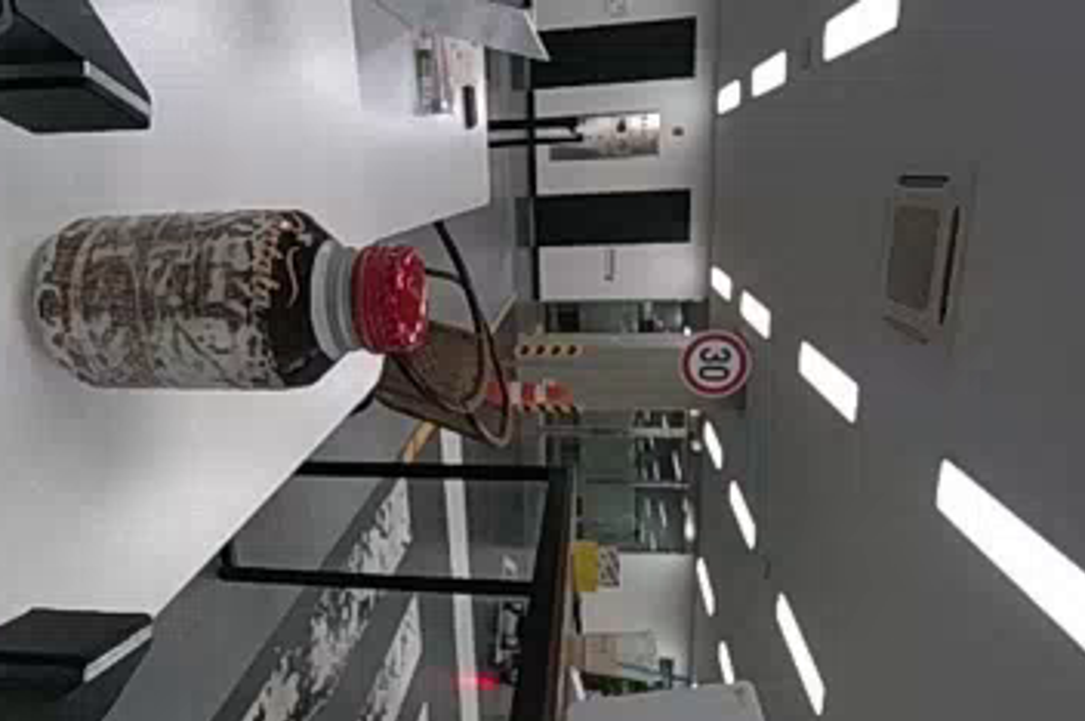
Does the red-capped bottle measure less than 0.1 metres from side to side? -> Yes.
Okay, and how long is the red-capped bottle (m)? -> Looks like 0.134 metres.
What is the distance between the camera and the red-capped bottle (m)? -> I'd estimate 0.216 metres.
